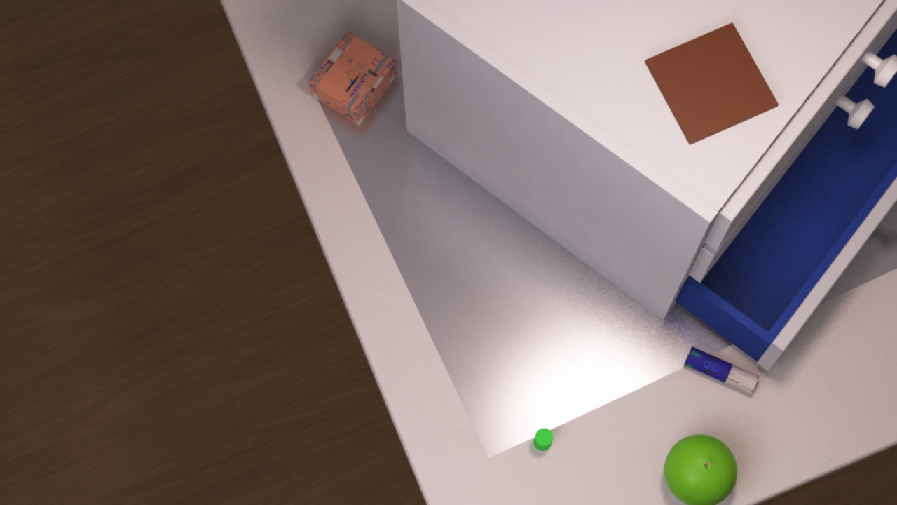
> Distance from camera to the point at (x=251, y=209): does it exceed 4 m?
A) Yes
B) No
B)
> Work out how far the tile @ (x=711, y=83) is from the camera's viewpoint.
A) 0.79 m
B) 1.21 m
B)
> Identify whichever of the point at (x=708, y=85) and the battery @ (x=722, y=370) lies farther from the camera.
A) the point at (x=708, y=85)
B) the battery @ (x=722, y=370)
B)
